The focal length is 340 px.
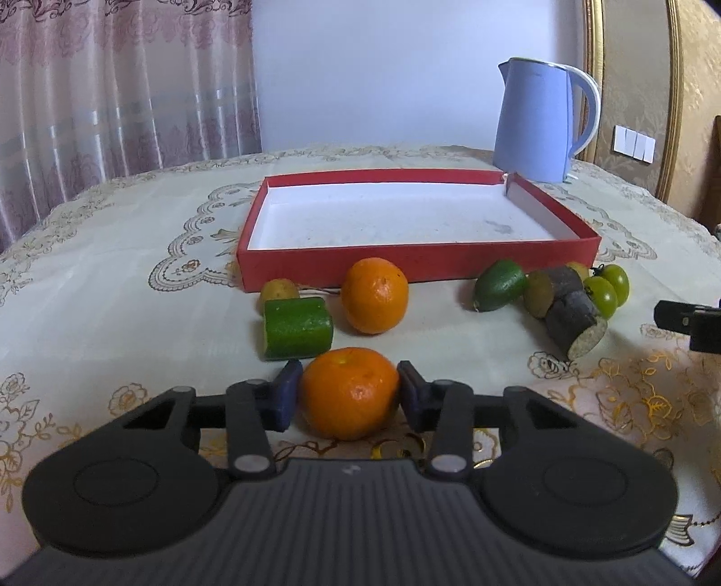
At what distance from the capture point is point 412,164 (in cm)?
55.1

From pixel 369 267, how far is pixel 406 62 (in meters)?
1.127

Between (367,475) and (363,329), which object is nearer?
(367,475)

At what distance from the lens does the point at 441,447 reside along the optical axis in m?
0.066

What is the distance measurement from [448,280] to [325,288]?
0.093 m

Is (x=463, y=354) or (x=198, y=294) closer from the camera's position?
(x=463, y=354)

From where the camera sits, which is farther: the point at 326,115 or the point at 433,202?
the point at 326,115

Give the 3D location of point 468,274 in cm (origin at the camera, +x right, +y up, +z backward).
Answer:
(8.9, 0.8, -24.5)

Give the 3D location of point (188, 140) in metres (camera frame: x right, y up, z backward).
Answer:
(-0.559, 0.498, -0.981)

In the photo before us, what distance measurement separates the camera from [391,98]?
1.082 m

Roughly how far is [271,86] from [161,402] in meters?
1.387

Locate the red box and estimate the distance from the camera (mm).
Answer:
(418,270), 237 mm

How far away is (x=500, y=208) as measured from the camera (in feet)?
1.228

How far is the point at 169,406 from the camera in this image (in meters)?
0.082

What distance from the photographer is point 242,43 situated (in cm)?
104.1

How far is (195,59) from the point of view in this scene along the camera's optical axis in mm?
899

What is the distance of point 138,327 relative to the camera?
20.1cm

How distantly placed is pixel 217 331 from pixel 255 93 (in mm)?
1319
